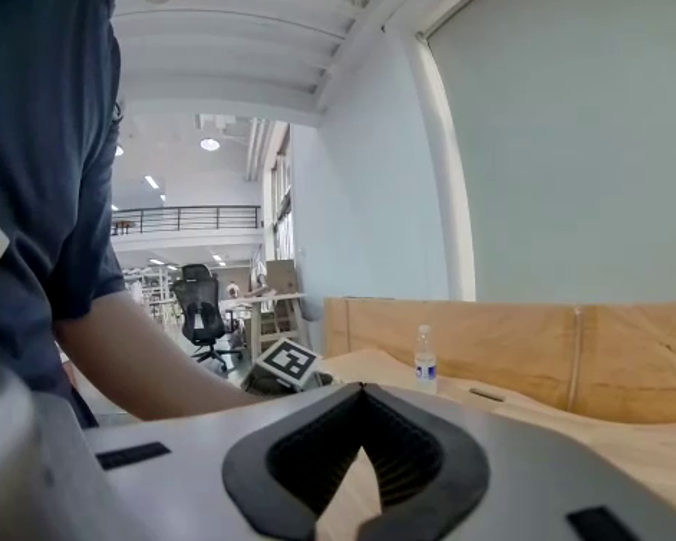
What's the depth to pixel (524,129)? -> Approximately 0.568 metres
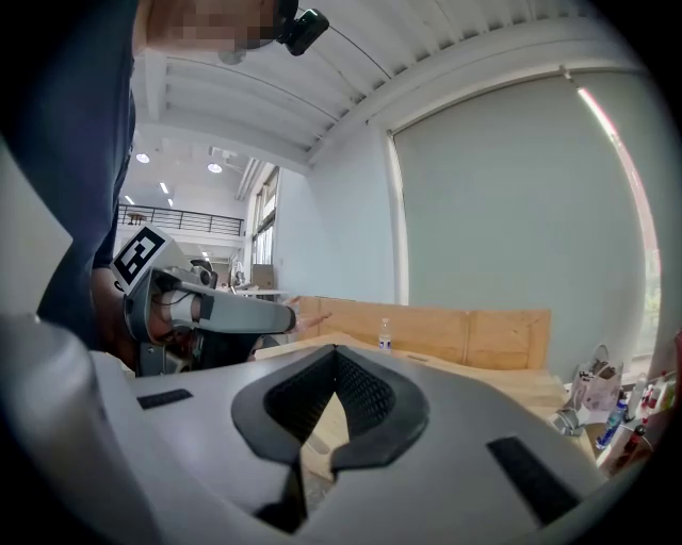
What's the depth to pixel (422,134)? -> Approximately 1.058 metres
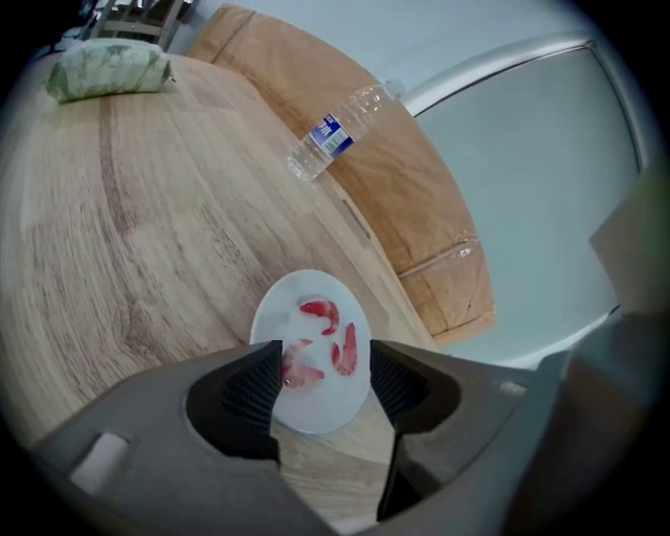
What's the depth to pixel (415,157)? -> Approximately 0.336 metres
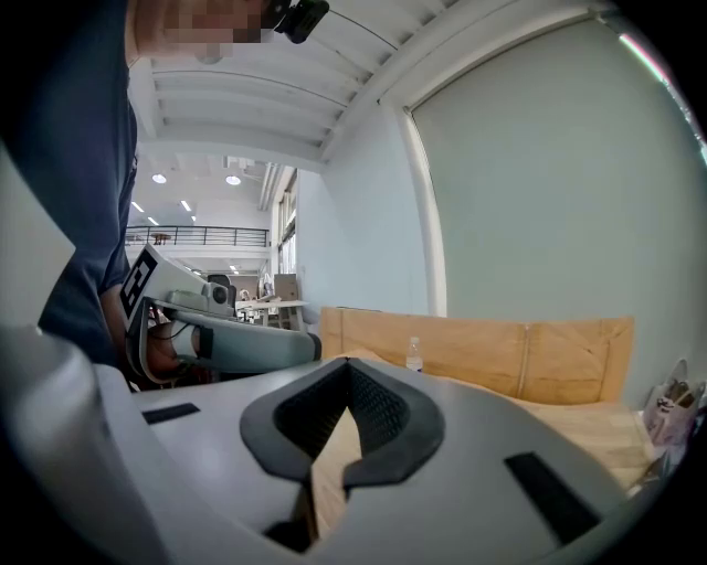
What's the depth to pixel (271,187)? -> Approximately 5.190 metres
